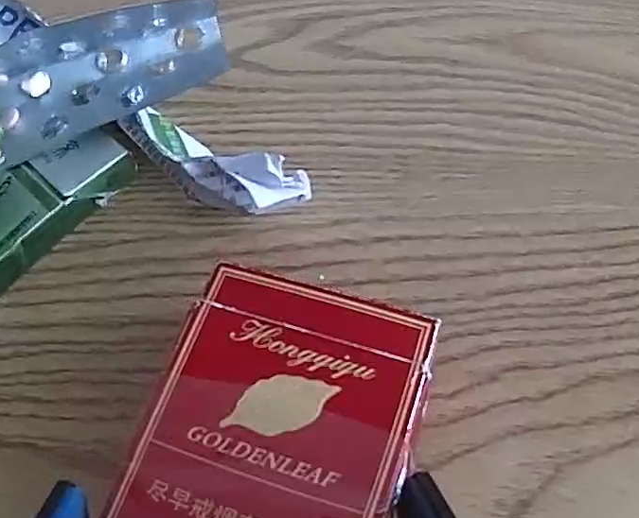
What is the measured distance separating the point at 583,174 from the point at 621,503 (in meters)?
0.11

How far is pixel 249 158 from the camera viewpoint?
0.543 feet

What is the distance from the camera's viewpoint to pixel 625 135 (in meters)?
0.19

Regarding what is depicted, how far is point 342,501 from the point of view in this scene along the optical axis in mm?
103

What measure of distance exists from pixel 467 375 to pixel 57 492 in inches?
4.08

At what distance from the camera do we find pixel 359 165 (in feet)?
0.61

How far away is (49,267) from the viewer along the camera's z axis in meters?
0.17

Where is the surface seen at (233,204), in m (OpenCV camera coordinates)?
(-0.025, -0.016, 0.170)

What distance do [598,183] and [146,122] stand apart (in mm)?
151

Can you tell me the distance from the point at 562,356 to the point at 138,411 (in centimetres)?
11.7

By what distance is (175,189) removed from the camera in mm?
187

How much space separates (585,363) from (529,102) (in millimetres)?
102

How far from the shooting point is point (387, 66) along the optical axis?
21.4 centimetres

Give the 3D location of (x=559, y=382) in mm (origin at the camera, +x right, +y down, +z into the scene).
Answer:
(66, 31, 145)

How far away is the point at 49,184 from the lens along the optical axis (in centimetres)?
17.8

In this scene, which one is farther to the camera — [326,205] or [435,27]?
[435,27]

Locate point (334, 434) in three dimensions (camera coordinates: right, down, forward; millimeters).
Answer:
(3, 34, 111)

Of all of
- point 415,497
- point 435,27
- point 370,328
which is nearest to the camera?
point 415,497

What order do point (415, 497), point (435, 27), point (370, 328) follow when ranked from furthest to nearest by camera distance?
point (435, 27)
point (370, 328)
point (415, 497)

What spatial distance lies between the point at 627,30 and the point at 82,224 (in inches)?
9.76

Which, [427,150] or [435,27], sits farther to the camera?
[435,27]

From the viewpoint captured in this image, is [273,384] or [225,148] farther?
[225,148]

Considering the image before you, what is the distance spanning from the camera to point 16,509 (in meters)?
0.13
